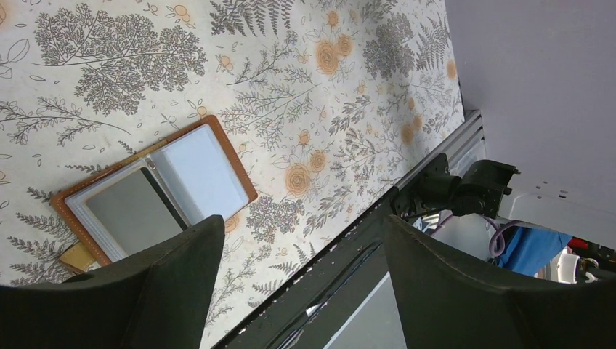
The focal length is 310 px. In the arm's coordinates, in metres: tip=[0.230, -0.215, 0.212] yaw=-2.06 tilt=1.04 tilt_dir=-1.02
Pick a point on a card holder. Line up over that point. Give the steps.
Card holder: pixel (180, 182)
Where the gripper would land: (175, 192)
Gap right in the image ≈ 0.005 m
Gap up in the image ≈ 0.010 m
Image right, in the arm's axes = (cos(yaw), sin(yaw)) = (cos(-2.06), sin(-2.06)) = (-0.470, -0.883)
Image up, in the arm's axes = (-sin(yaw), cos(yaw)) = (0.883, -0.470)
Move = gap right × image right + gap up × image up = 0.005 × (-0.470, -0.883) + 0.010 × (0.883, -0.470) = (0.006, -0.009) m
New position = tip + move = (0.230, -0.215) + (0.006, -0.009) = (0.236, -0.224) m
Length of the move = √(0.006² + (-0.009)²) = 0.011 m
Already lined up (within 0.02 m)? 0.011 < 0.02, so yes
